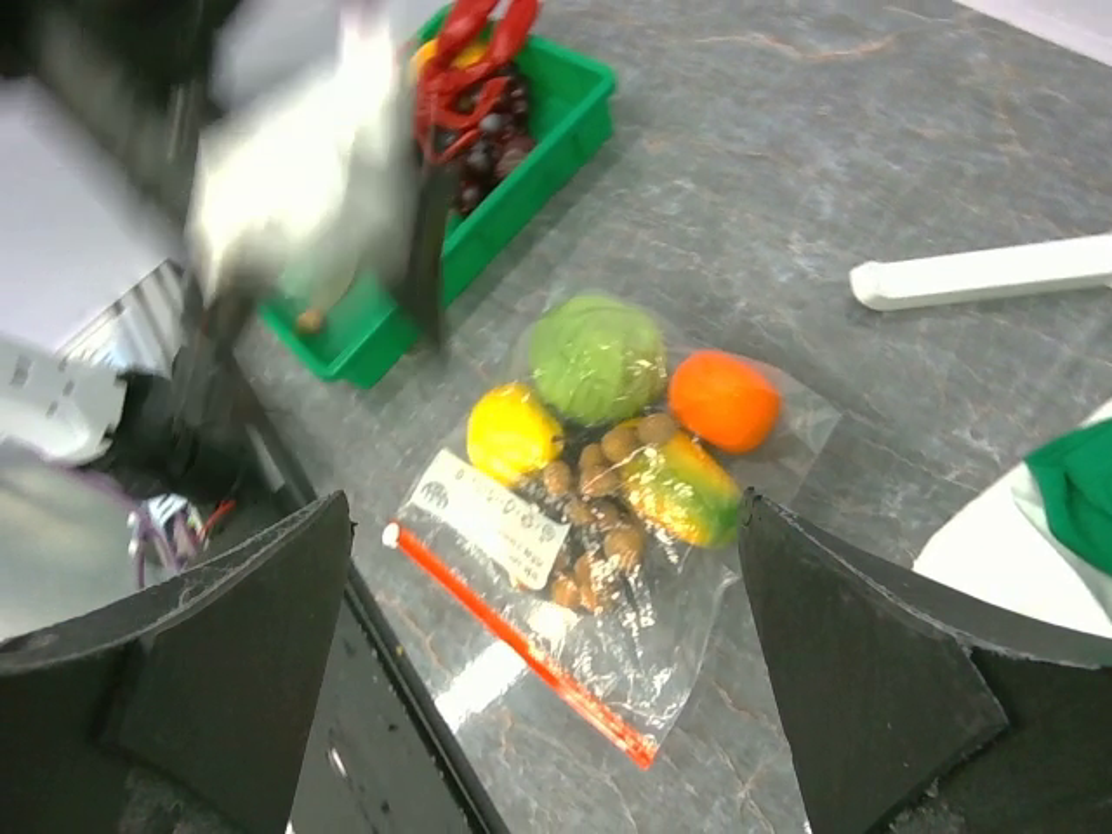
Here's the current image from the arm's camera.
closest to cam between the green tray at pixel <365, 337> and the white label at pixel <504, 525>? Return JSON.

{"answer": "white label"}

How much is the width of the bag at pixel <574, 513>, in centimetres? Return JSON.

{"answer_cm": 21.9}

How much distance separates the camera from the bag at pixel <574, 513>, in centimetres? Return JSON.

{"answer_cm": 44.6}

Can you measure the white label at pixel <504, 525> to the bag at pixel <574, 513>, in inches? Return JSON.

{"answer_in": 2.2}

